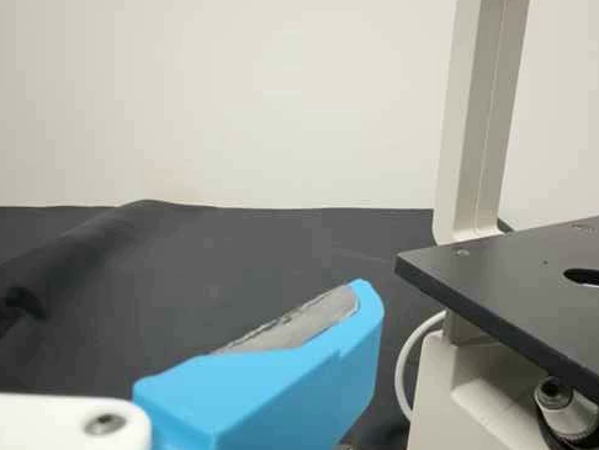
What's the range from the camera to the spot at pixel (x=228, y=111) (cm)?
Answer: 97.6
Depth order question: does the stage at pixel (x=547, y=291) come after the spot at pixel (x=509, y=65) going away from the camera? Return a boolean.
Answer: False
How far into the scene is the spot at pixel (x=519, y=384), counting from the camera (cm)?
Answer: 34.2
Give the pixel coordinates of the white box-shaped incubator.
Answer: Not in view
